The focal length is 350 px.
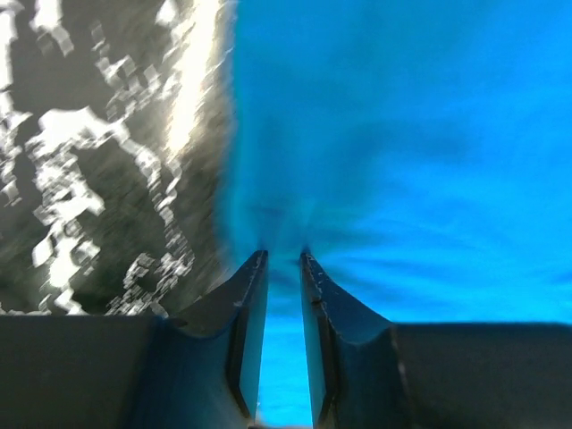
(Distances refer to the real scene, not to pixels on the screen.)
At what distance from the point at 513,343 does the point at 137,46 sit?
4.90 inches

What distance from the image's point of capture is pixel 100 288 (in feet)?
0.561

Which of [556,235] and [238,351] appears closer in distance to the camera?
[238,351]

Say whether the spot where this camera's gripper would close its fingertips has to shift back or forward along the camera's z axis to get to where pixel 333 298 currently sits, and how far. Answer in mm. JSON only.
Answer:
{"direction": "back", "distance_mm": 55}

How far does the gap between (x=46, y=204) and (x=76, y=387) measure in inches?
5.64

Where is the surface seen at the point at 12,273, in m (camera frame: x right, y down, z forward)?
(-0.133, 0.027, 0.166)

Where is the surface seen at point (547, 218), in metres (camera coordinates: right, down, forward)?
(0.106, 0.000, 0.140)

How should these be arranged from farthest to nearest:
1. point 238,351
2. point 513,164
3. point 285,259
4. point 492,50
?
point 285,259 > point 513,164 > point 492,50 > point 238,351

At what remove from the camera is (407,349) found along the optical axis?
0.109ft

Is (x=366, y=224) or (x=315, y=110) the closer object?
(x=315, y=110)

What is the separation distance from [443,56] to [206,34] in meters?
0.075

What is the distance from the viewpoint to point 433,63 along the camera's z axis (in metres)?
0.111

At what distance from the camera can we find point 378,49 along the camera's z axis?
0.109m

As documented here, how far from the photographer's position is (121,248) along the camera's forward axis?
15.7cm

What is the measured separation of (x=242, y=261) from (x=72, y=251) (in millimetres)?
78

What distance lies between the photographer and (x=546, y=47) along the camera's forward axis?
0.107m

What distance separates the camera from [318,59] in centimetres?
11.2

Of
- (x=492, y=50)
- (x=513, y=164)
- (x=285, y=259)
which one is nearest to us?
(x=492, y=50)

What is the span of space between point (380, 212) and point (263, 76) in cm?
6.9

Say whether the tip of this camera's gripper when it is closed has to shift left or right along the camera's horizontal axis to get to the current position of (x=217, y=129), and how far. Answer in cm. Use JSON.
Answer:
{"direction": "left", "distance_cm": 2.3}

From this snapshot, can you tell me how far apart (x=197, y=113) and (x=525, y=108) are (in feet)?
0.370

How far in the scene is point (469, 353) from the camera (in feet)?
0.105

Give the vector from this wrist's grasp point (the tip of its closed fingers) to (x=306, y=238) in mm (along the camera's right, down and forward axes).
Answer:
(10, -11, 1)

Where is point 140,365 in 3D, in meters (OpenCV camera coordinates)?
(-0.014, 0.014, 0.033)

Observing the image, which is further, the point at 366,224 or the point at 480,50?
the point at 366,224

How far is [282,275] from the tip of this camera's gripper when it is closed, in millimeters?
15

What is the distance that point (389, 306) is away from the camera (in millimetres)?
171
